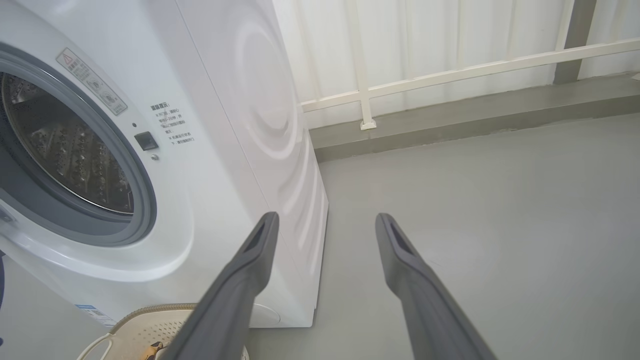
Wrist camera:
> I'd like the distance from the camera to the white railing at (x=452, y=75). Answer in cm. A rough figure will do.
101 cm.
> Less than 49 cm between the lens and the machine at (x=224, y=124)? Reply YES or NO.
YES.
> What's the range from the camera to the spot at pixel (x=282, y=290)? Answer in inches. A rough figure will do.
17 in.
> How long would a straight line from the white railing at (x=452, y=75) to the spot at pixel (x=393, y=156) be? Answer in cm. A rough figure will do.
41 cm.
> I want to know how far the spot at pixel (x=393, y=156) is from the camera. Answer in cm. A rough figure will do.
104 cm.
